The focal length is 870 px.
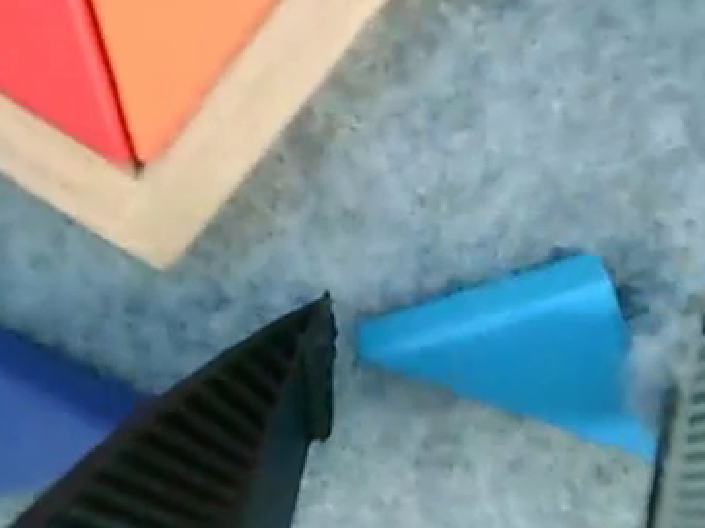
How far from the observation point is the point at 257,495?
0.325ft

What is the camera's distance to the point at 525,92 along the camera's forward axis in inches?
4.13

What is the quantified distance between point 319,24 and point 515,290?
0.147ft

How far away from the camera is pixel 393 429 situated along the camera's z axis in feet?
0.445

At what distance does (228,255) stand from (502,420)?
0.048 metres

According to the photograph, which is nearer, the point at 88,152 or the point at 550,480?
the point at 88,152

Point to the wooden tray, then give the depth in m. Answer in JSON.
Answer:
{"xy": [321, 20], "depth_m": 0.093}

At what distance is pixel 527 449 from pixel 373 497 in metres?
0.026

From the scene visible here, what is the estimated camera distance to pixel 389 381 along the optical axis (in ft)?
0.428

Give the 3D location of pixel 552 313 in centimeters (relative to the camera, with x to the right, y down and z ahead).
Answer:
(2.6, 0.6, 11.3)

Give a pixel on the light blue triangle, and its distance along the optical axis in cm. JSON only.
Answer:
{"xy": [488, 360], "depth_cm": 11.7}

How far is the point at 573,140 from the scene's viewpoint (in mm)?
108

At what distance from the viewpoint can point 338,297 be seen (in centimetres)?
12.3

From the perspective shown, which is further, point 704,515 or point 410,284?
point 410,284

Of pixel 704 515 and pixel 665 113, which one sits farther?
pixel 665 113

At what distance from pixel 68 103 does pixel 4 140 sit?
10mm

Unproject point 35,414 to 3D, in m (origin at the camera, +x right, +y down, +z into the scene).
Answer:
(-0.044, 0.021, 0.125)

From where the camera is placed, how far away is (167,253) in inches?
4.33

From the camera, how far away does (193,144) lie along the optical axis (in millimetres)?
102
